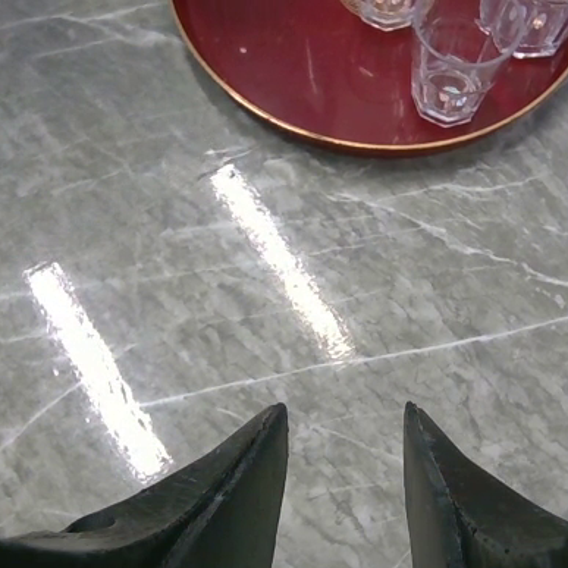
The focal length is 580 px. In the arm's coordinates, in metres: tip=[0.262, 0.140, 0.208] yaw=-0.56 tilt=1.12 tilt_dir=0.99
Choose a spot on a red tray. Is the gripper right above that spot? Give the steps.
Red tray: pixel (320, 74)
Spot straight below the gripper: (344, 460)
Gap right in the picture ≈ -0.019 m
Gap up in the picture ≈ 0.261 m
Picture right, in the arm's axes = (cos(yaw), sin(yaw)) = (cos(-0.56), sin(-0.56)) = (0.847, -0.531)
Picture up, in the arm's axes = (-sin(yaw), cos(yaw)) = (0.531, 0.847)
Move = gap right * picture right + gap up * picture up = -0.019 * (0.847, -0.531) + 0.261 * (0.531, 0.847) = (0.122, 0.231) m
Goal = tip + move = (0.262, 0.140) + (0.122, 0.231) = (0.384, 0.371) m
Length of the move = sqrt(0.122^2 + 0.231^2) = 0.261 m
Lined up (within 0.02 m)? 0.261 >= 0.02, so no
